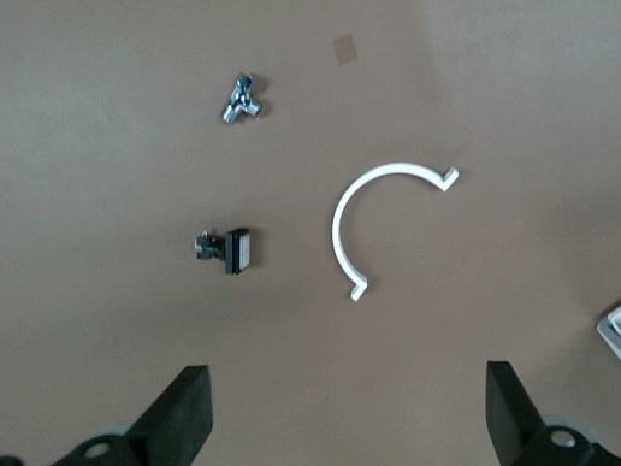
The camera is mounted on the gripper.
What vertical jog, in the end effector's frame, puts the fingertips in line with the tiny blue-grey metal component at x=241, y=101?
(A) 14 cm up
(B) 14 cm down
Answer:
A
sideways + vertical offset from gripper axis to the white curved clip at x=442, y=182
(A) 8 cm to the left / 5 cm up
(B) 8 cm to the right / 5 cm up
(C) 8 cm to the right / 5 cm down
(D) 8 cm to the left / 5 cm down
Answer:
B
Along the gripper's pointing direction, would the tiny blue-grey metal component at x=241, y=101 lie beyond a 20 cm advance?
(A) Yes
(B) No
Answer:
A
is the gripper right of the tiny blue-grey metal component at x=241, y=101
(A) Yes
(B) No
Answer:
A
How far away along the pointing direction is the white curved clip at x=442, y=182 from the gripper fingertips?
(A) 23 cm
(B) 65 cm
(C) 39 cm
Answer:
C
